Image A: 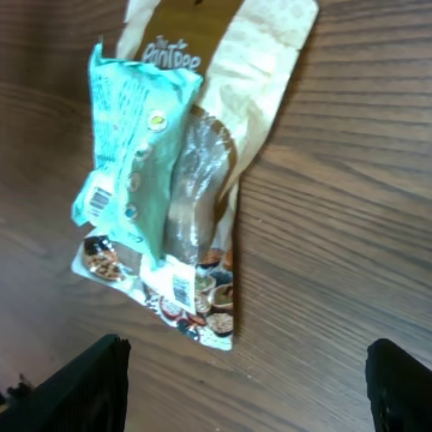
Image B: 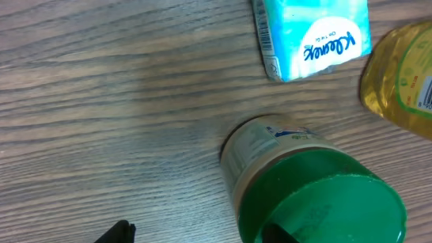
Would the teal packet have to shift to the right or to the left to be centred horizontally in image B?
left

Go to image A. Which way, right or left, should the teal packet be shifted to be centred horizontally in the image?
right

